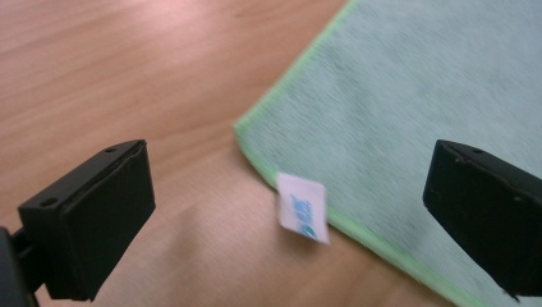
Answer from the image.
Tell me how far into the scene the spot at pixel (331, 65) sits, measured from the camera. (in centimeters)

Roughly 16.5 cm

depth of the spot at pixel (150, 262)
(in centimeters)

Roughly 11.4 cm

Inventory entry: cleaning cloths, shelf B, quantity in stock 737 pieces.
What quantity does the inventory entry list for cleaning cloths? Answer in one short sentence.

The entry lists 737 pieces in stock.

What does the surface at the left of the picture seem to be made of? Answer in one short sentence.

It seems to be made of wood or a wood-look material.

What depth does the camera see the spot at pixel (304, 114) at, in centimeters?

Roughly 14.9 cm

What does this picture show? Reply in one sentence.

A cloth with a small tag on its edge lies on a flat surface, with two dark gripper fingers at the sides of the view.

Who is nearer to the camera, the small white label seen at (303, 207) or the spot at pixel (486, 198)?

The spot at pixel (486, 198)

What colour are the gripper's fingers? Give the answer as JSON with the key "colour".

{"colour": "black"}

